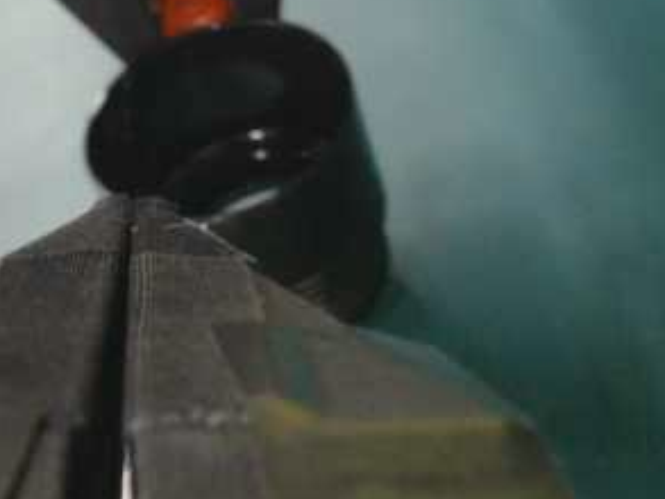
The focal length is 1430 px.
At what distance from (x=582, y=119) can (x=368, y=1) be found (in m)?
0.095

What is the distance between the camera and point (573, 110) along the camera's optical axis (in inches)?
17.67

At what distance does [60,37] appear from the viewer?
519 millimetres

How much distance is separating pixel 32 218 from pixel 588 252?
7.06 inches

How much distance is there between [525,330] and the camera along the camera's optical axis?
15.86 inches

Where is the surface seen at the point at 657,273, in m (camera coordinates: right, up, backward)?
(0.090, -0.007, -0.406)

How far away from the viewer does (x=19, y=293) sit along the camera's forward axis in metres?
0.093

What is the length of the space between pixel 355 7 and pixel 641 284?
153mm

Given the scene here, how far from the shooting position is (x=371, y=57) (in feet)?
1.576

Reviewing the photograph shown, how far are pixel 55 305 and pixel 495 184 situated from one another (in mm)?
352

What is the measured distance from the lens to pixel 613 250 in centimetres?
41.4

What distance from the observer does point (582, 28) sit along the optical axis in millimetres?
469

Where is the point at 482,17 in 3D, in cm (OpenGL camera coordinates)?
(5.0, 7.8, -48.1)

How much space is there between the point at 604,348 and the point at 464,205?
2.60 inches

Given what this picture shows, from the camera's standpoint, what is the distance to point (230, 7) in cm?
38.3

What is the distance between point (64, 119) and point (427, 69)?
12.7 centimetres

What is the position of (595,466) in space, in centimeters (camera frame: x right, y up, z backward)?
(6.8, -5.6, -37.3)

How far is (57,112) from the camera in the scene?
1.626 ft
